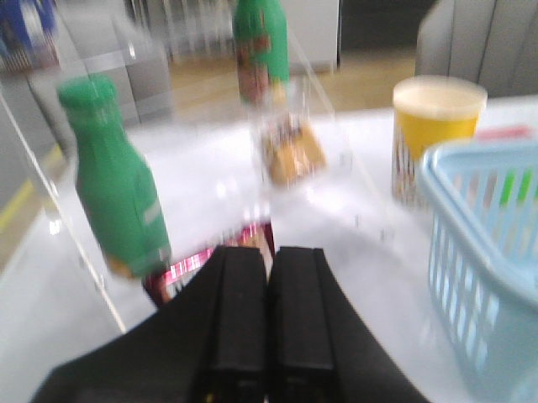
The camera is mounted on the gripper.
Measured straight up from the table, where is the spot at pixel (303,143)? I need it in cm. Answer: 15.5 cm
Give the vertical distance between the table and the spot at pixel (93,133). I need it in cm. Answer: 26.6 cm
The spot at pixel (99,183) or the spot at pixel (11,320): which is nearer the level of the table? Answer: the spot at pixel (11,320)
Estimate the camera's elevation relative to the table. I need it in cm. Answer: 40.7 cm
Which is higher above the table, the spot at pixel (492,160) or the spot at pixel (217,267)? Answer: the spot at pixel (217,267)
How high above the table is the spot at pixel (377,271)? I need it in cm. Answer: 0.0 cm
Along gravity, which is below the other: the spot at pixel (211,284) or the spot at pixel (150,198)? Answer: the spot at pixel (150,198)
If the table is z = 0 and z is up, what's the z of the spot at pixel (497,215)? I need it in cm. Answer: 9.8 cm
